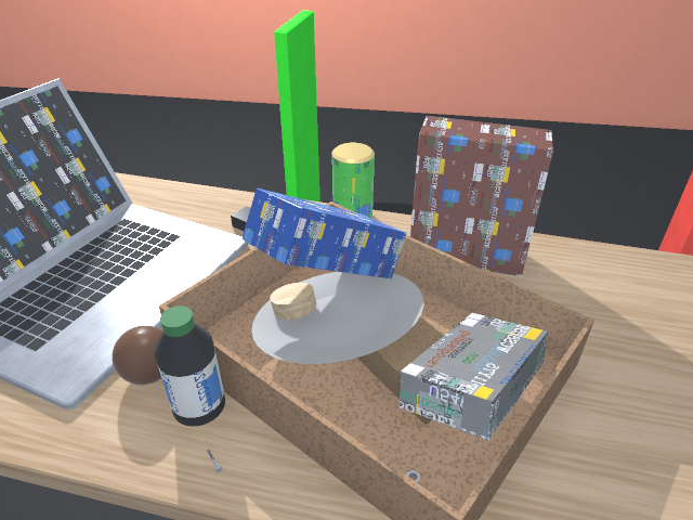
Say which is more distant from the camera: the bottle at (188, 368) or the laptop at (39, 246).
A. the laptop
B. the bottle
A
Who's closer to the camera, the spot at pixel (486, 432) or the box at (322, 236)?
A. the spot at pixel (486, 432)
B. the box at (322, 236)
A
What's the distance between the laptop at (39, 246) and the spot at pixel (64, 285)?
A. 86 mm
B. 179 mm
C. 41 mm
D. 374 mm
A
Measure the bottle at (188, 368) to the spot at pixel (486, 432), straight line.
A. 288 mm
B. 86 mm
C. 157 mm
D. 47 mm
A
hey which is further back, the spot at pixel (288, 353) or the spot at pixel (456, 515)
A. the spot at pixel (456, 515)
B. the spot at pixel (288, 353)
B
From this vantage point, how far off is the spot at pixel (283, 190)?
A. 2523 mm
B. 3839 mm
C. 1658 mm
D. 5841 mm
A
